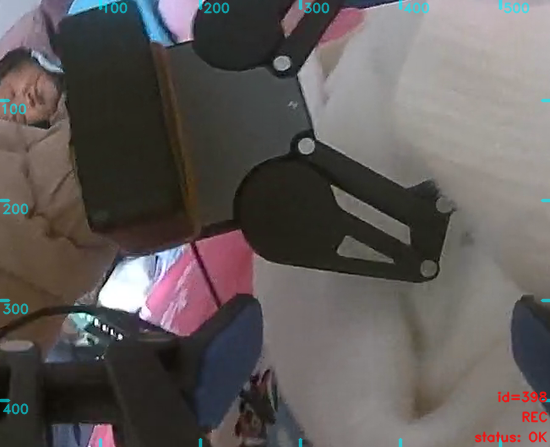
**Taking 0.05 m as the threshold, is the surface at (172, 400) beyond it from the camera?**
yes

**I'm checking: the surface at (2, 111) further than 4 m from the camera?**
no

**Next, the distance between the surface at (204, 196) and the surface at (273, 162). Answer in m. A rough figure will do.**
Estimated: 0.03 m.

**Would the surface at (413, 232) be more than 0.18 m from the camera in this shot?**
yes

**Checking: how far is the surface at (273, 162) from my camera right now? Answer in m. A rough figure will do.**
It's 0.26 m away.

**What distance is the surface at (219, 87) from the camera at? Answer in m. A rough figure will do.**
It's 0.26 m away.

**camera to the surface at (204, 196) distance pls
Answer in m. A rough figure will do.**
0.25 m.

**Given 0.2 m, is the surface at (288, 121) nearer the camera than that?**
no

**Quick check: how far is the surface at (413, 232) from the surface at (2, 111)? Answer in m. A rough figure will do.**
1.44 m or so.

